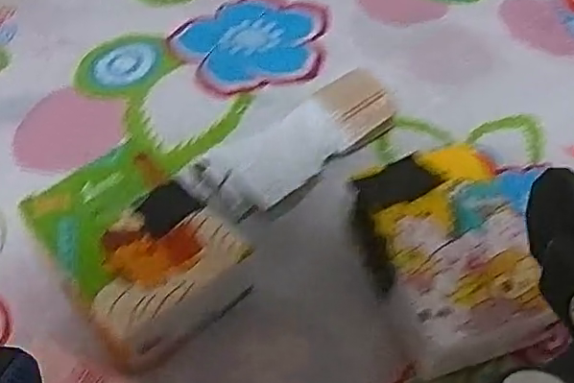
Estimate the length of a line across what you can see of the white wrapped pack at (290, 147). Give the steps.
Physical size ≈ 2.7 cm
Edge pixels: (276, 122), (311, 184)
Size in the image = √((311 − 276)² + (184 − 122)²) = 71 px
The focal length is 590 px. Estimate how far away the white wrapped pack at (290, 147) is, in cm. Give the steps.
Distance from the camera = focal length × physical size / size in the image = 590 × 2.7 / 71 = 22.4 cm
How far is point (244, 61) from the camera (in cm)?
28.9
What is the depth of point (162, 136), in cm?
25.3
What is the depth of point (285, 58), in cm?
28.9
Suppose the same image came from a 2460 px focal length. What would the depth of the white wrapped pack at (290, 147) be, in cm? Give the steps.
Distance from the camera = focal length × physical size / size in the image = 2460 × 2.7 / 71 = 93.5 cm
